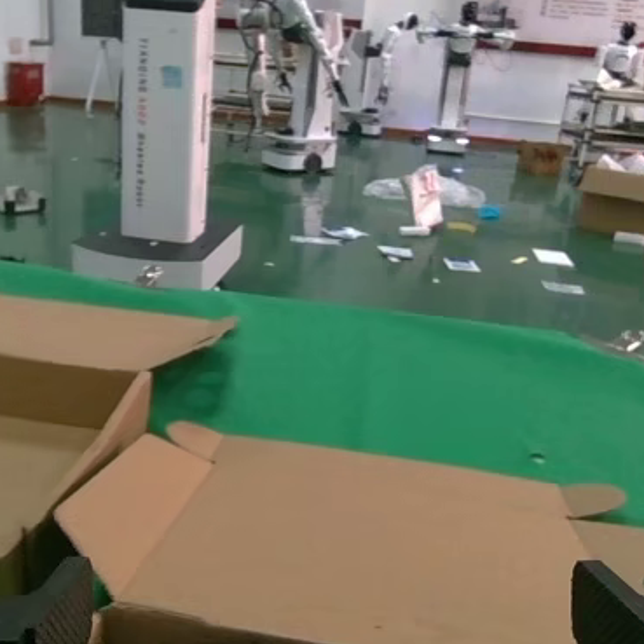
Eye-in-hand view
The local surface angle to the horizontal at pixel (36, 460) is 0 deg.
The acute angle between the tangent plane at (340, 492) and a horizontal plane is 13 deg.
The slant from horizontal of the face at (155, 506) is 31 deg.
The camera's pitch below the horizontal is 23 deg.
